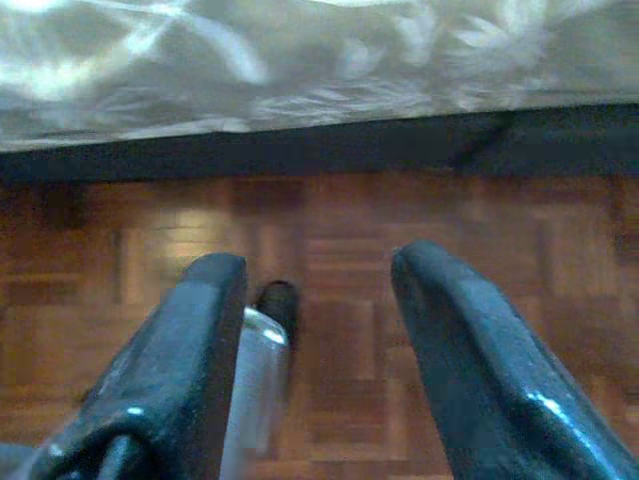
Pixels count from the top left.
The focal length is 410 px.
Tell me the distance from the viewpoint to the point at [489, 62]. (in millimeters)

350 mm

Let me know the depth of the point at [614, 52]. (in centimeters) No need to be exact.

35 cm

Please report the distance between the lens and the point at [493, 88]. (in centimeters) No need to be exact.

39 cm

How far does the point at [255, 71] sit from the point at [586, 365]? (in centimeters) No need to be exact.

71 cm

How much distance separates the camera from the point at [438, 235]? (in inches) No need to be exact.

27 in

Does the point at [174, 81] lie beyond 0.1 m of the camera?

yes

